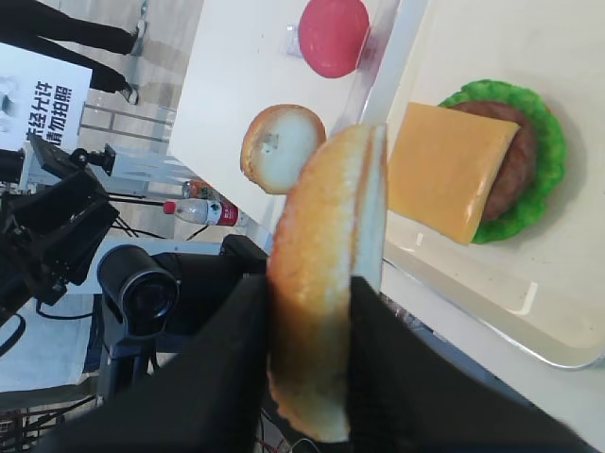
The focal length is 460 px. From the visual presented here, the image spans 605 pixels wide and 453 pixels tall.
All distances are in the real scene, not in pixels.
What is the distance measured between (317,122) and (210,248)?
2.351 ft

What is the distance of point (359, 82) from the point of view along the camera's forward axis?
437 mm

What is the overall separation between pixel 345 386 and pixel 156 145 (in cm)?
301.4

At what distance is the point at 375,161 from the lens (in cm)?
13.0

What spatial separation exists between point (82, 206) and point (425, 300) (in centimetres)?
35.1

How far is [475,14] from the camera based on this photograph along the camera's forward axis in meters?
0.381

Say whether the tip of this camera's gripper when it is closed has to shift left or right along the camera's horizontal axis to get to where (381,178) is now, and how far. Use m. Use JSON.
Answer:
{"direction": "right", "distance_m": 0.023}

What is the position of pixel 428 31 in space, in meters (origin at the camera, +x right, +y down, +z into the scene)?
(0.110, -0.161, 0.415)

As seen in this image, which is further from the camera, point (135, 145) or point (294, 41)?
point (135, 145)

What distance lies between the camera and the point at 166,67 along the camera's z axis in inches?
115.24

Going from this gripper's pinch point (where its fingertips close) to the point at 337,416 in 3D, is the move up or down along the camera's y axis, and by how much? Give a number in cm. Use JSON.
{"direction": "down", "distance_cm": 2.4}

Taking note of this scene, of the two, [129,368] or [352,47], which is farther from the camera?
[129,368]

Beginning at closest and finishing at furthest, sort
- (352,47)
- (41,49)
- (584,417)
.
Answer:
(584,417) < (352,47) < (41,49)

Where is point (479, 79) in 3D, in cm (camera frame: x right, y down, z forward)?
(14.0, -10.6, 37.3)

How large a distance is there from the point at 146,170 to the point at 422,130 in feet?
3.540

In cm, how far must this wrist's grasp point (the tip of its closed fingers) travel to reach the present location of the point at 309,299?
1.7

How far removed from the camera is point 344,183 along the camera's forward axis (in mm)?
114

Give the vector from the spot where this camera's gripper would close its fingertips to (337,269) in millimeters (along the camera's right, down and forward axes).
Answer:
(8, -12, -16)

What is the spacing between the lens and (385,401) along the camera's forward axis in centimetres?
6.6

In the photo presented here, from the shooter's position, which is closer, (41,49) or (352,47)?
(352,47)

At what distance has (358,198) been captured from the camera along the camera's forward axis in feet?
0.372

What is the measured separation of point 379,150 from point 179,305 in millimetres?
444

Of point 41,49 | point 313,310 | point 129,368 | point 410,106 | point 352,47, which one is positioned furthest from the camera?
point 41,49

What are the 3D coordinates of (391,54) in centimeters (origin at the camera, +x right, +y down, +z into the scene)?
(7.9, -14.3, 42.1)

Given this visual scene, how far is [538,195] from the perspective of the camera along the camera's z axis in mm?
303

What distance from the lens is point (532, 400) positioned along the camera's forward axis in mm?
322

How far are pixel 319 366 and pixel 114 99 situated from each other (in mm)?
3149
